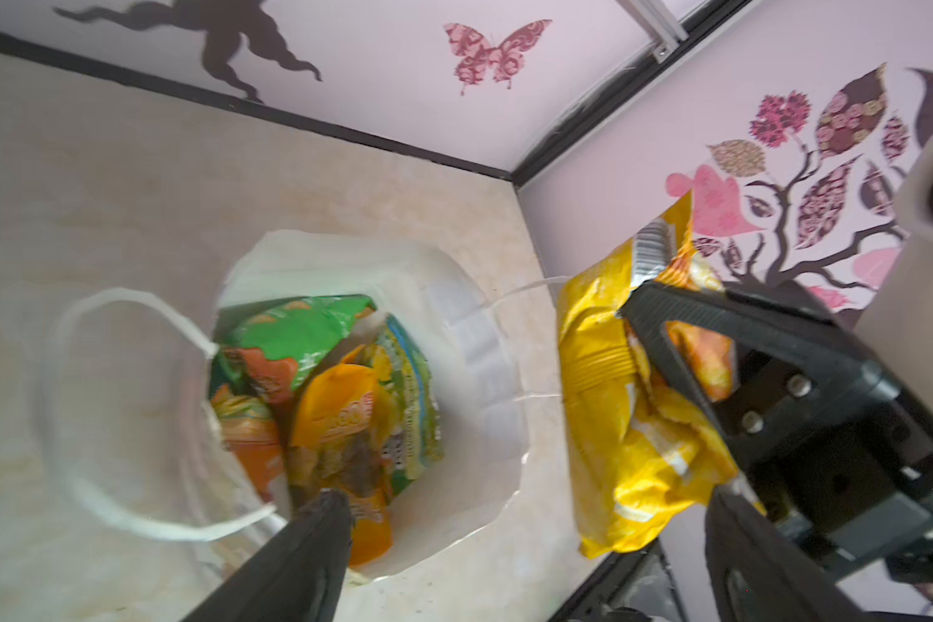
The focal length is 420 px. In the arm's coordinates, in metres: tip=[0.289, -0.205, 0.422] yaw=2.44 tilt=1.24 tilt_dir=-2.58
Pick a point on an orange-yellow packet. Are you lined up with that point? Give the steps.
Orange-yellow packet: pixel (647, 453)
Where the gripper would land, going straight down: (184, 598)
Offset right in the picture ≈ 0.052 m
Offset up in the picture ≈ 0.022 m
Picture right, in the arm's axes = (cos(yaw), sin(yaw)) = (cos(2.44), sin(2.44)) = (-0.764, 0.645)
Picture up, in the arm's axes = (-sin(yaw), cos(yaw)) = (-0.645, -0.764)
Move = offset right × picture right + offset up × picture up = 0.052 × (-0.764, 0.645) + 0.022 × (-0.645, -0.764) = (-0.054, 0.017) m
Target = tip + move = (0.289, -0.205) + (-0.054, 0.017) = (0.235, -0.188) m
Distance to move = √((-0.054)² + 0.017²) = 0.057 m
Lined up (within 0.02 m)? 0.057 ≥ 0.02, so no
